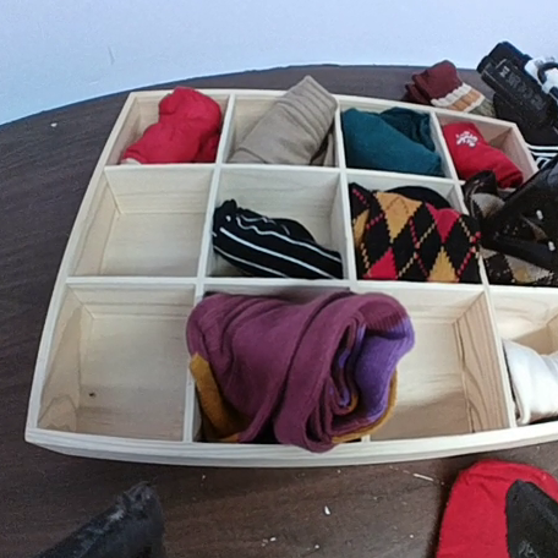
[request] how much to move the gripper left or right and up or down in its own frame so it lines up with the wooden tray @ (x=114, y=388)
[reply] Go 13.4 centimeters left and 5.6 centimeters down.
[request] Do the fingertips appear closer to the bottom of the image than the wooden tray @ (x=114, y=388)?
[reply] Yes.
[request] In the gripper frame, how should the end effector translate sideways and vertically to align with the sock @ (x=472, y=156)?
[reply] It's 10.7 centimeters right and 6.3 centimeters up in the gripper's frame.
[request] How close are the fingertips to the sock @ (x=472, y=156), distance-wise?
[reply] My estimate: 28.5 centimeters.
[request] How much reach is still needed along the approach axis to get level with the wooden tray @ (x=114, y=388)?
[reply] The wooden tray @ (x=114, y=388): 11.4 centimeters.
